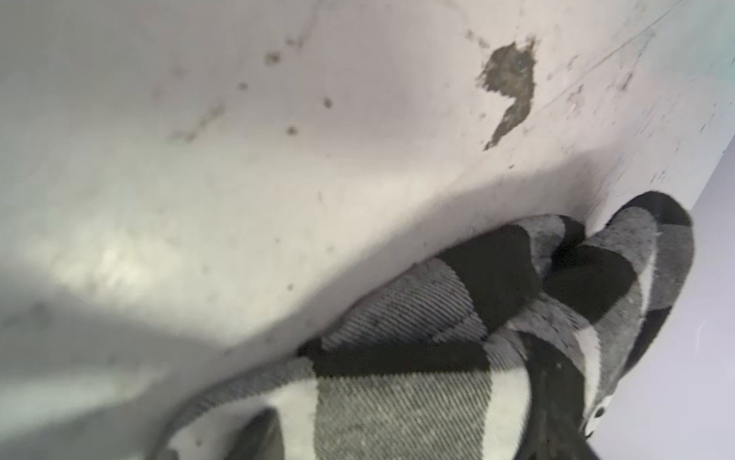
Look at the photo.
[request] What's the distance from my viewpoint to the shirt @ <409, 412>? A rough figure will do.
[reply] ~11 centimeters.
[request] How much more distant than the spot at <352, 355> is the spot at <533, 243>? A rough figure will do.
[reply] ~5 centimeters.
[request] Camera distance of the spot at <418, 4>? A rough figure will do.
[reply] ~8 centimeters.
